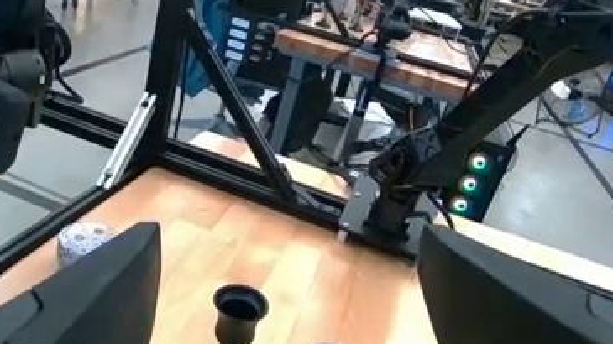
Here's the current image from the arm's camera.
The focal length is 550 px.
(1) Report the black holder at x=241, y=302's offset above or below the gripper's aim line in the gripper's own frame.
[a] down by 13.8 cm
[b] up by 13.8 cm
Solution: [a]
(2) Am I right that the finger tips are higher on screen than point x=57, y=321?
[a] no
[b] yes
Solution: [b]
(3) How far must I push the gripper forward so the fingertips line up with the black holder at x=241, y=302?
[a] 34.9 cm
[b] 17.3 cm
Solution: [b]
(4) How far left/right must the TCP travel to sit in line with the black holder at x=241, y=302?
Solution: left by 1.3 cm
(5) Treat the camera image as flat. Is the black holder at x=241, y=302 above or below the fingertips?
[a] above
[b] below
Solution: [b]
